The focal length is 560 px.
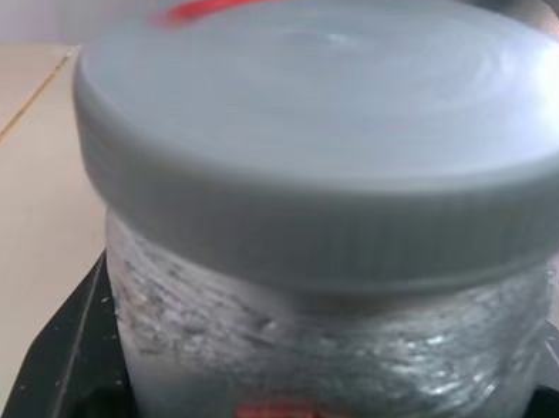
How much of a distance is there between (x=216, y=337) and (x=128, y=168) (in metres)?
0.020

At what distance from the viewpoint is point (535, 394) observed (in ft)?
0.219

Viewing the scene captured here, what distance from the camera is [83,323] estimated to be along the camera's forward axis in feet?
0.218

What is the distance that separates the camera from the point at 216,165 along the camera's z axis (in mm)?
54

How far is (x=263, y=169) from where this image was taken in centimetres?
5.4

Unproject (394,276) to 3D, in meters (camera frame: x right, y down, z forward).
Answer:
(0.011, 0.007, 0.057)

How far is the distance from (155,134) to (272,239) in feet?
0.053

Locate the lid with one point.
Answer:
(340,124)

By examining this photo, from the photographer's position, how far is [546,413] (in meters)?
0.066

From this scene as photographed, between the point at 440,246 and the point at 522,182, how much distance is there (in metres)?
0.010

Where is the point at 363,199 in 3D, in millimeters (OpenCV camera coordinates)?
(8, -1, 53)

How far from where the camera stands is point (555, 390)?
66mm

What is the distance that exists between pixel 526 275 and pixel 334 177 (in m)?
0.026

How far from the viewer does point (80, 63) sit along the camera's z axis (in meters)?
0.064

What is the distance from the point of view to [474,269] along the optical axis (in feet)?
0.195
